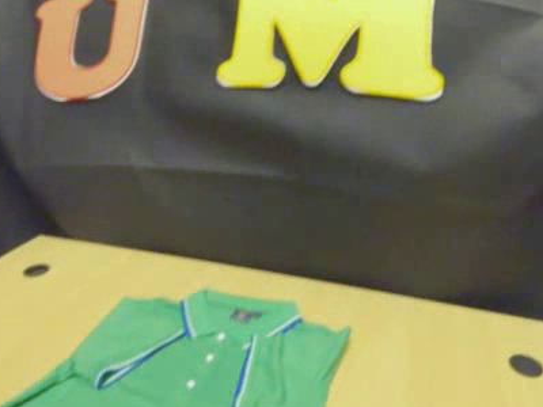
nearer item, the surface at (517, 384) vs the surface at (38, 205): The surface at (517, 384)
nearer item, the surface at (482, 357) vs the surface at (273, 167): The surface at (482, 357)
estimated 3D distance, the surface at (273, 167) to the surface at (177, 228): 22.9 centimetres
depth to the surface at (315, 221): 71.7 centimetres
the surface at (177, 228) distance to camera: 80.3 centimetres
